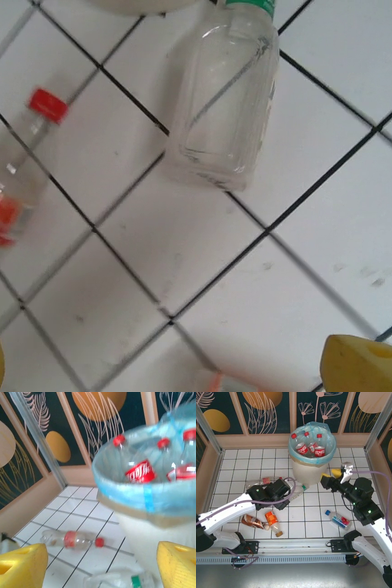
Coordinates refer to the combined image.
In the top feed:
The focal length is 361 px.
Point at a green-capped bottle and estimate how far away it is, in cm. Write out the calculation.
Location: (225, 100)
Endpoints: (181, 79), (271, 100)
Size in pixels = √((271 - 181)² + (100 - 79)²) = 92 px
Actual size ≈ 5.9 cm
Distance = focal length × actual size / size in pixels = 361 × 5.9 / 92 = 23.2 cm
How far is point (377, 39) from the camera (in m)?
0.245
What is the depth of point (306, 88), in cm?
25.8
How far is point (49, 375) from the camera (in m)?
0.312
